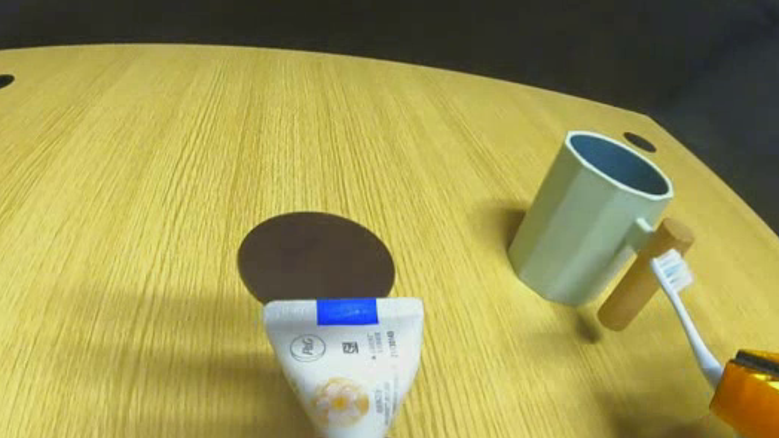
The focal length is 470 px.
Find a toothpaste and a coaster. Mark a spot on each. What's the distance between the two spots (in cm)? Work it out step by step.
Toothpaste: at (345, 371), depth ≈ 12.4 cm
Coaster: at (315, 253), depth ≈ 27.7 cm
Difference in the image plane ≈ 4.0 cm
Depth difference = 27.7 − 12.4 = 15.3 cm
Straight-line distance = √(difference in the image plane² + depth difference²) = √(4.0² + 15.3²) = 15.8 cm
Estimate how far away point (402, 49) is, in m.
0.559
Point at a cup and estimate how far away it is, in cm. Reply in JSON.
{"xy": [586, 216], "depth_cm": 24.0}
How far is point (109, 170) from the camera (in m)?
0.300
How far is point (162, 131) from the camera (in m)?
0.347
